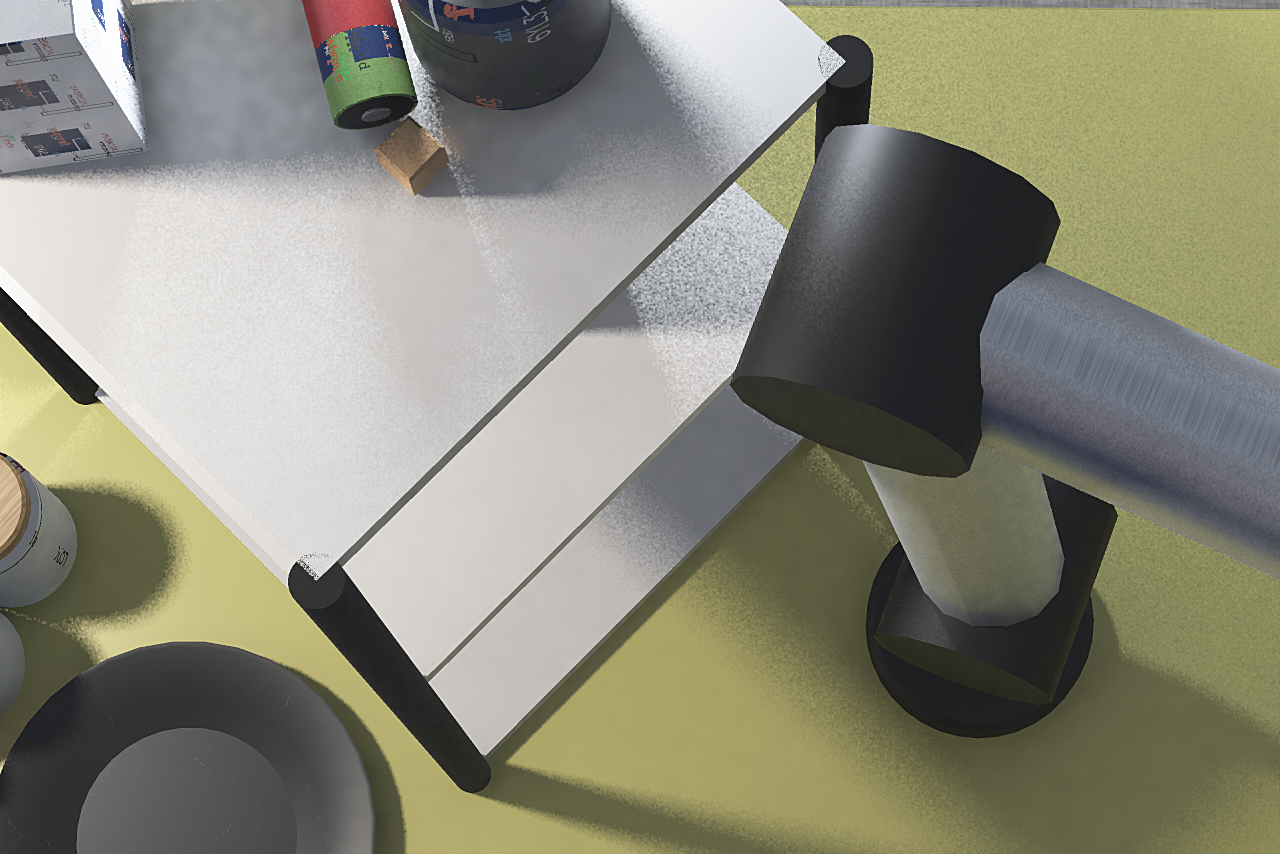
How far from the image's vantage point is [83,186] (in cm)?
121.9

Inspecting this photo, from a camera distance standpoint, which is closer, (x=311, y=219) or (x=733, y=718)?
(x=311, y=219)

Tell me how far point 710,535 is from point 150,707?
1.082 ft

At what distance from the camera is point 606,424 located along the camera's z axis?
1498 millimetres

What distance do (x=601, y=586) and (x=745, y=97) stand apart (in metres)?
0.613

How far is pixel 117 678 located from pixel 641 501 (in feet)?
1.018

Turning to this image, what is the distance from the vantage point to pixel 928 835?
5.779 ft

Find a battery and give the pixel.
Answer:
(361, 61)

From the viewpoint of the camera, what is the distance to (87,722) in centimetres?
178.2

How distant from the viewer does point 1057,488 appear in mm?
1588

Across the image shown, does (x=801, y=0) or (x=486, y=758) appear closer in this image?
(x=486, y=758)

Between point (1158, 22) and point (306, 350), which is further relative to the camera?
point (1158, 22)

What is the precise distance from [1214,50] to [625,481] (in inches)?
21.80

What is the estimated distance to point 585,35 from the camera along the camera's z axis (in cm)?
117.8

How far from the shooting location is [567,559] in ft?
5.876

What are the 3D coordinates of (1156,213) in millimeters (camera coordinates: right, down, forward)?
(298, -123, 1835)

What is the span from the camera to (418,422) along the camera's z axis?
3.913ft

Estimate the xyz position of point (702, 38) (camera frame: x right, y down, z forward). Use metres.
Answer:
(0.024, -0.149, 1.222)
